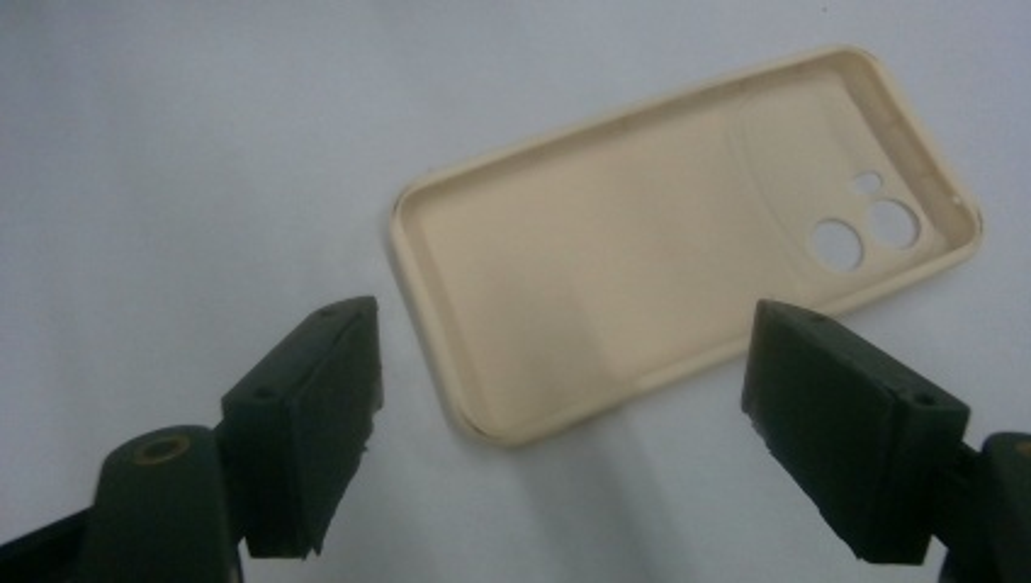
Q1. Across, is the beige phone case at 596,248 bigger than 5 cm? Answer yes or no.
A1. yes

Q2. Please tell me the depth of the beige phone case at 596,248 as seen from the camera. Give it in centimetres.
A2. I'd estimate 16.3 cm.

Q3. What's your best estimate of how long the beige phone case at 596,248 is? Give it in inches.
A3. 7.0 in.

